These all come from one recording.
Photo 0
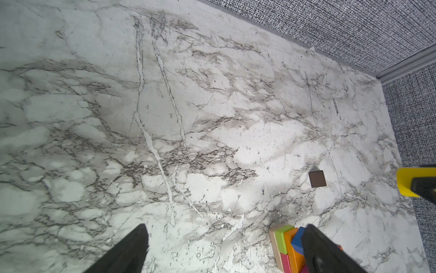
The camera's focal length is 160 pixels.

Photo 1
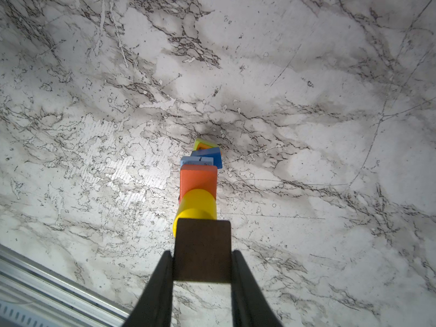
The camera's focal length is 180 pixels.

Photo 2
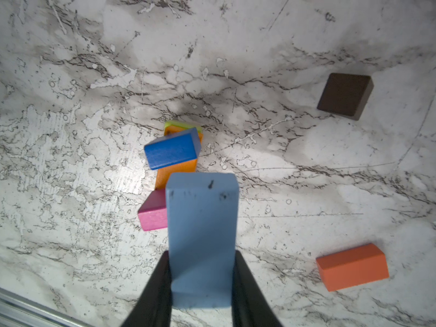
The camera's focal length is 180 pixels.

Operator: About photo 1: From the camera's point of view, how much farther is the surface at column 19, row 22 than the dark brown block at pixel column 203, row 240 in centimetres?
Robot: 10.1 cm
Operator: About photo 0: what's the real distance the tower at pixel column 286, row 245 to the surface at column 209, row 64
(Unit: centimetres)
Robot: 31.1 cm
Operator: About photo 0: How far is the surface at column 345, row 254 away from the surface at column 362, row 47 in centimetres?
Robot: 64.4 cm
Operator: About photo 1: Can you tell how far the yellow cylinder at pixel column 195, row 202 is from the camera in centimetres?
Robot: 12.7 cm
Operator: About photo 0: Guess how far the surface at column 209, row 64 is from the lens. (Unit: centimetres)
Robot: 30.1 cm
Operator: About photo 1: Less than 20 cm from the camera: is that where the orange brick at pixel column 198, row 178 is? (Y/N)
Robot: Y
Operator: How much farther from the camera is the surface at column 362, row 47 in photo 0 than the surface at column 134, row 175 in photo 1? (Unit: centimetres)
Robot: 22.8 cm
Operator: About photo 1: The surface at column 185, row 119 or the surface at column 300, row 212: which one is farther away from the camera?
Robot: The surface at column 300, row 212
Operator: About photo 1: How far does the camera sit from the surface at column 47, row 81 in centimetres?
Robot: 21.5 cm
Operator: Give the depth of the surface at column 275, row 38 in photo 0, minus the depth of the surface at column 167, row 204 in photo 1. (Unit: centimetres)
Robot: 12.8 cm
